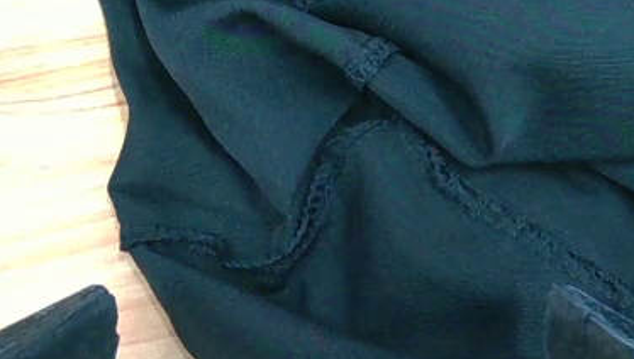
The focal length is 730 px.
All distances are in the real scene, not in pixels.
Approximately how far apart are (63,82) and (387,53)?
0.10 m

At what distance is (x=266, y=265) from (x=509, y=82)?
0.07 metres

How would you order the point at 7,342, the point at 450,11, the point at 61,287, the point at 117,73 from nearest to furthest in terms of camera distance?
the point at 7,342 < the point at 450,11 < the point at 61,287 < the point at 117,73

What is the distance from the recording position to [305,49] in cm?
17.8

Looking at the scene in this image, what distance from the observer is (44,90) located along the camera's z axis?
0.694 ft

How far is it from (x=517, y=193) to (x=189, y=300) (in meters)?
0.08

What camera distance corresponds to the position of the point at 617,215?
7.13 inches

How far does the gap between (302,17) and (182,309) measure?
0.08 meters

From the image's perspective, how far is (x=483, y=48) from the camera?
0.16m

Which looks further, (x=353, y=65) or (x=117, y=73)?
(x=117, y=73)

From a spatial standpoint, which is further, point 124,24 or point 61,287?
point 124,24

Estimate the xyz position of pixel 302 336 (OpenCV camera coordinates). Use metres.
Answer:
(-0.003, 0.036, 0.166)

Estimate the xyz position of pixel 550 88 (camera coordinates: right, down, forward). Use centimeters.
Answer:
(5.3, -2.0, 16.2)

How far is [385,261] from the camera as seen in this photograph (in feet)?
0.56

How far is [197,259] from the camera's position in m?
0.18

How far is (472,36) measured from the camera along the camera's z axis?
0.16 meters

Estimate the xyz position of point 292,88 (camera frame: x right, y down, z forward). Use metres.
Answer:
(-0.006, -0.022, 0.179)

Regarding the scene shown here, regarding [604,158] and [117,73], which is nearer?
[604,158]

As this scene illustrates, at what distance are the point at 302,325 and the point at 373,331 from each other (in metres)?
0.02

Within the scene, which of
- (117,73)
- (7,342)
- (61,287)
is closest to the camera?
(7,342)

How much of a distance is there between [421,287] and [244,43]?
7.3cm

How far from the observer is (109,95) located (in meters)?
0.21

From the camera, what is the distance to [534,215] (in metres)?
0.17
